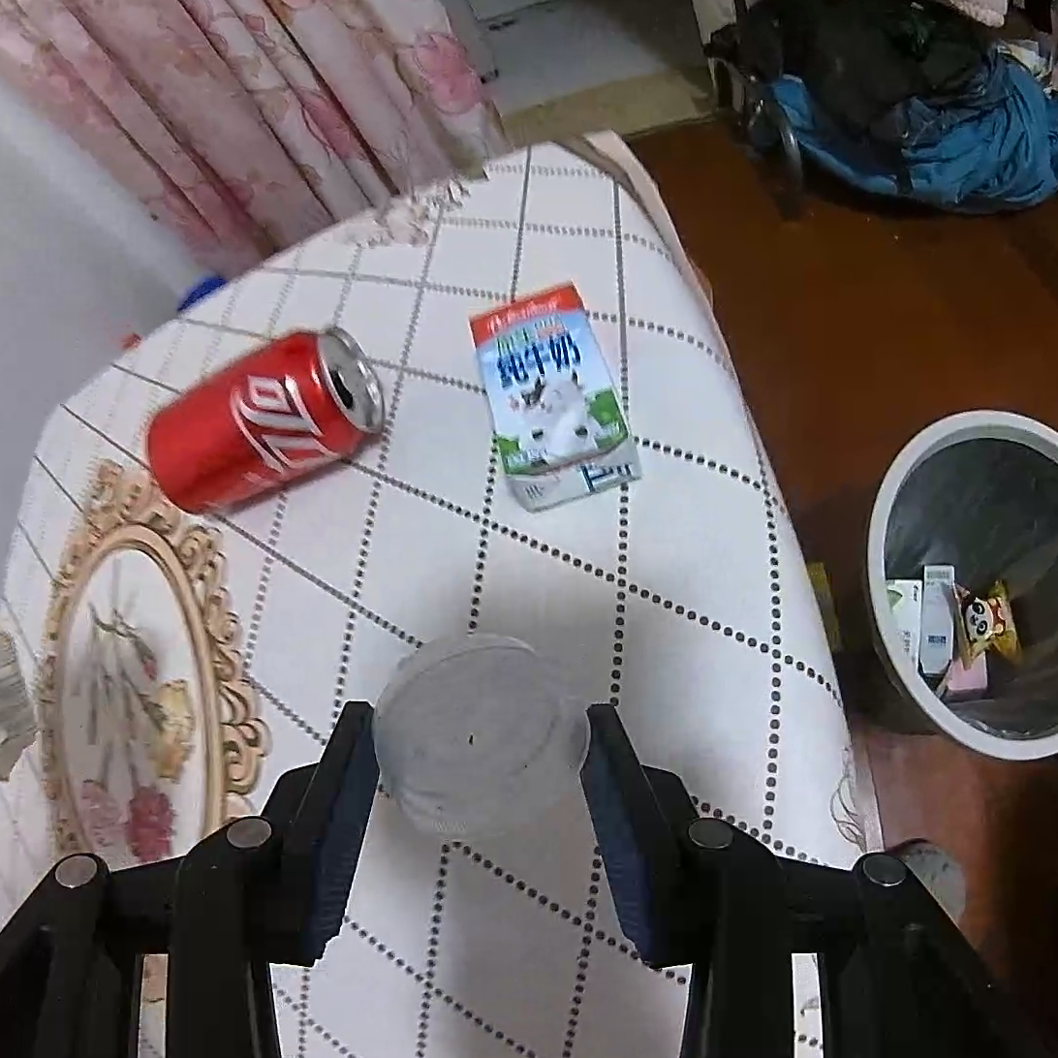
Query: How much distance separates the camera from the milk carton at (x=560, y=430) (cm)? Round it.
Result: The depth is 21cm.
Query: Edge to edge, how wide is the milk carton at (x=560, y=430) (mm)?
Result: The milk carton at (x=560, y=430): about 47mm.
